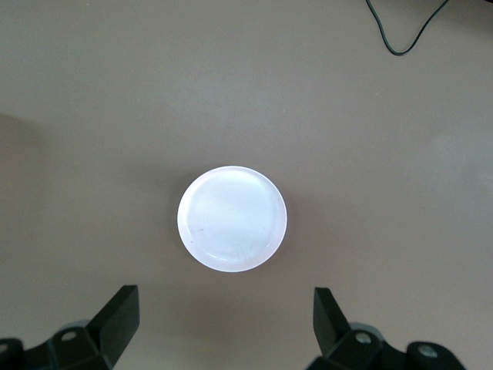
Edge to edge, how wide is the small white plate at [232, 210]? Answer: 18.6 cm
